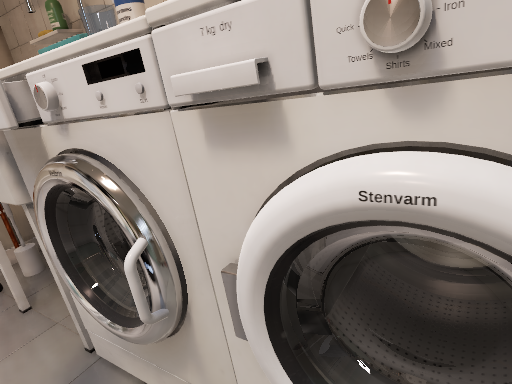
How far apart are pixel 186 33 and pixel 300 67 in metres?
0.15

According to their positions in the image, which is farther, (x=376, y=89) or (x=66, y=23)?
(x=66, y=23)

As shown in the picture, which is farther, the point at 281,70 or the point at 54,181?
the point at 54,181

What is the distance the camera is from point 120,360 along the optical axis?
96.9 centimetres

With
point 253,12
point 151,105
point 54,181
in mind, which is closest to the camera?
point 253,12

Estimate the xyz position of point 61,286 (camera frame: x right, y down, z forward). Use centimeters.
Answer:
(-58.2, 28.3, 102.0)

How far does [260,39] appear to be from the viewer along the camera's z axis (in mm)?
346

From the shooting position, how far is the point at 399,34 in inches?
10.22

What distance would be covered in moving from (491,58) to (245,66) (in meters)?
0.20

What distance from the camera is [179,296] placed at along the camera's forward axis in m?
0.64

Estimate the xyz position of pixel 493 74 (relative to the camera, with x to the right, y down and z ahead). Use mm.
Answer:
(180, -89, 258)

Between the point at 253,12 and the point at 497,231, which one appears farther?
the point at 253,12

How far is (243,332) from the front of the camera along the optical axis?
504 mm

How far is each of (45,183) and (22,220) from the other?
146.9 centimetres

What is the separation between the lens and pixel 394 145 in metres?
0.32

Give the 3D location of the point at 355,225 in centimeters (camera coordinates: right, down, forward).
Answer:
(9.9, 3.3, 33.8)

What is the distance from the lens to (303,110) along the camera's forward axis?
1.159 ft

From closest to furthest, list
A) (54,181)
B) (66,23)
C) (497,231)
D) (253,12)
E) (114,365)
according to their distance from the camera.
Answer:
(497,231) < (253,12) < (54,181) < (114,365) < (66,23)

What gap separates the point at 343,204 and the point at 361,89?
0.353ft

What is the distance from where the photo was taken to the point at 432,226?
28.6 cm

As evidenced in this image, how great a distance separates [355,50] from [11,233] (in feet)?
6.65

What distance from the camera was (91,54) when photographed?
1.750 feet

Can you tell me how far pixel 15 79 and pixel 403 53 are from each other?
830 millimetres
